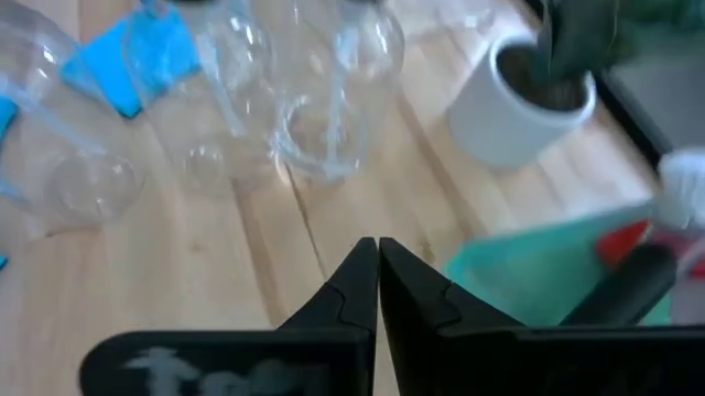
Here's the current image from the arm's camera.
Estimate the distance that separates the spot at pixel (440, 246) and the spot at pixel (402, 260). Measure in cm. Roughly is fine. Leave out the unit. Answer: 20
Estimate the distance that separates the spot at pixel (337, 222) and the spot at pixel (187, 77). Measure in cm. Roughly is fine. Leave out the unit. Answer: 17
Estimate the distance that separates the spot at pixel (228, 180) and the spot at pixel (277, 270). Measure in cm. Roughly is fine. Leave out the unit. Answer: 8
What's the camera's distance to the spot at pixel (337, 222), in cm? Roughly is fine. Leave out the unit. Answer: 27
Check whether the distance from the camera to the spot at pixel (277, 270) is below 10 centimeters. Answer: Nope.
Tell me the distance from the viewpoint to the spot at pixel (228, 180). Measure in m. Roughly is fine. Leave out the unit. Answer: 0.26
